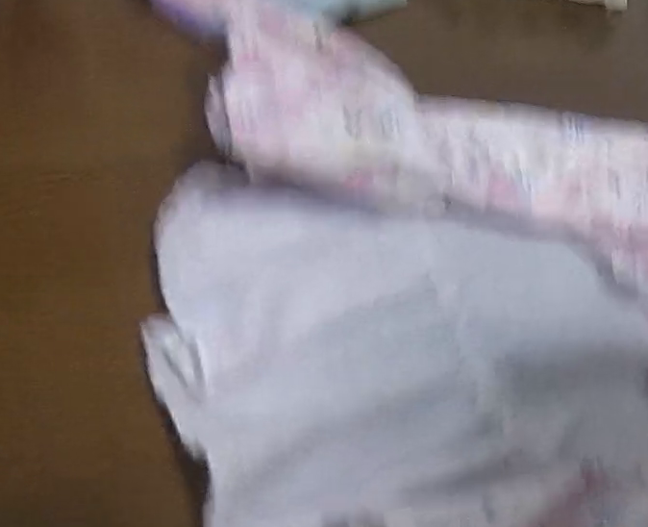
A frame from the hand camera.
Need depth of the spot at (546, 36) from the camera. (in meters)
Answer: ~0.494 m
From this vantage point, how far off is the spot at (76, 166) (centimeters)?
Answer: ~31.0 cm
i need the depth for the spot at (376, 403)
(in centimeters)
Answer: ~23.0 cm
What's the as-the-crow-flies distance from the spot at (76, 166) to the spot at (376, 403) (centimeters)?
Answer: ~17.7 cm
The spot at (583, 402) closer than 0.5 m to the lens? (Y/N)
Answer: Y
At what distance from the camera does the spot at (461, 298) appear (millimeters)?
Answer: ~270 mm
